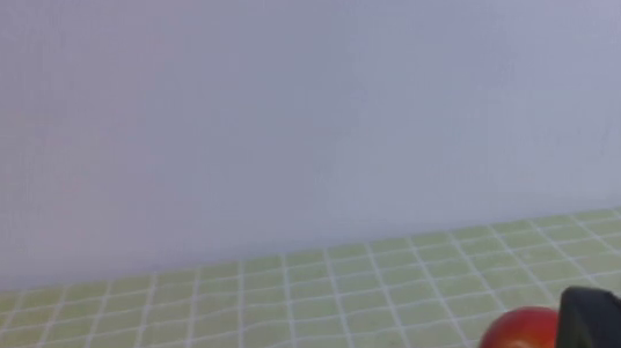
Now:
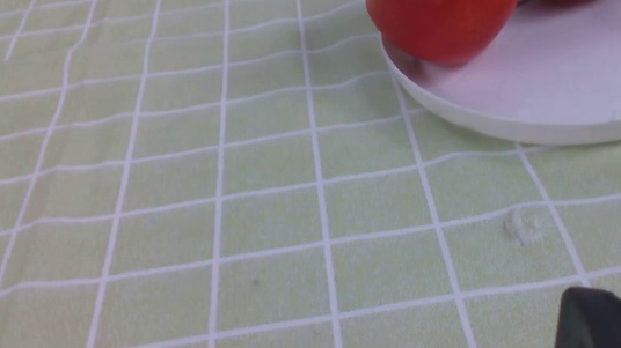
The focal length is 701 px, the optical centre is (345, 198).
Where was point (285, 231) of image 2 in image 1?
out of view
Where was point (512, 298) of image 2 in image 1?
out of view
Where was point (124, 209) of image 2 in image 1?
out of view
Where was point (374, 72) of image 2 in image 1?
out of view
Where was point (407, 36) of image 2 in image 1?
out of view
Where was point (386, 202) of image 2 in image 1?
out of view
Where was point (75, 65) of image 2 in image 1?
out of view
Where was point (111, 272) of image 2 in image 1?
out of view
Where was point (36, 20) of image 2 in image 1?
out of view
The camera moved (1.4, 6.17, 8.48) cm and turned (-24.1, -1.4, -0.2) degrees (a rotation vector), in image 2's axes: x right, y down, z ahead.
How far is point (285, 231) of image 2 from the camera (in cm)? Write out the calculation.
Same point in image 1: out of view, so can't triangulate
Depth ~ 31.4 cm
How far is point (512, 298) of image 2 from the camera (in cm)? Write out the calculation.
Same point in image 1: out of view, so can't triangulate
Depth ~ 27.0 cm
